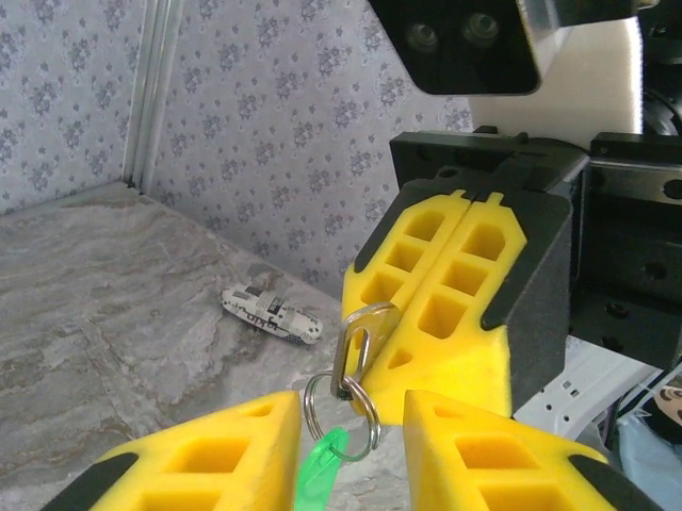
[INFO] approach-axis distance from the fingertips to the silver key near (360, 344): 17mm
